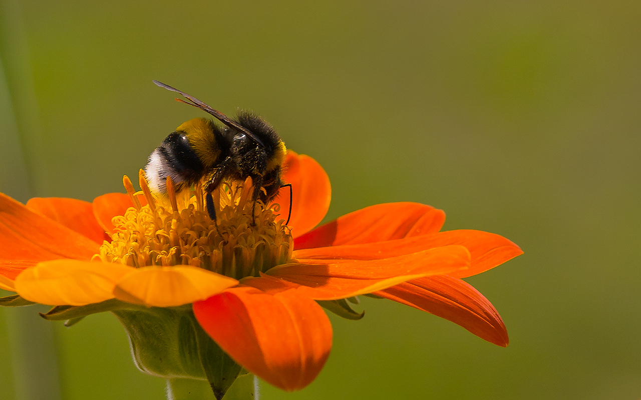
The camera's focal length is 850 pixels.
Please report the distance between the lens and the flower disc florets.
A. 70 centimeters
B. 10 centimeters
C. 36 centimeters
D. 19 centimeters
B
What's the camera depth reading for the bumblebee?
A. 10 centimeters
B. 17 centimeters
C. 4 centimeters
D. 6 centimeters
A
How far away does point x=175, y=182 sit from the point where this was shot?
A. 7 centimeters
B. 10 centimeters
B
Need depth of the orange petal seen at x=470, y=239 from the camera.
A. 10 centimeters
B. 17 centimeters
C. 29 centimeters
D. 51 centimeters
A
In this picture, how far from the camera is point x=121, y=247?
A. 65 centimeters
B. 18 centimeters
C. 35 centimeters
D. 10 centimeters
D
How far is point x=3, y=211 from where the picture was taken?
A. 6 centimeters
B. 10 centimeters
B
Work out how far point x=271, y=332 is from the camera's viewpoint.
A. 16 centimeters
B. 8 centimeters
B
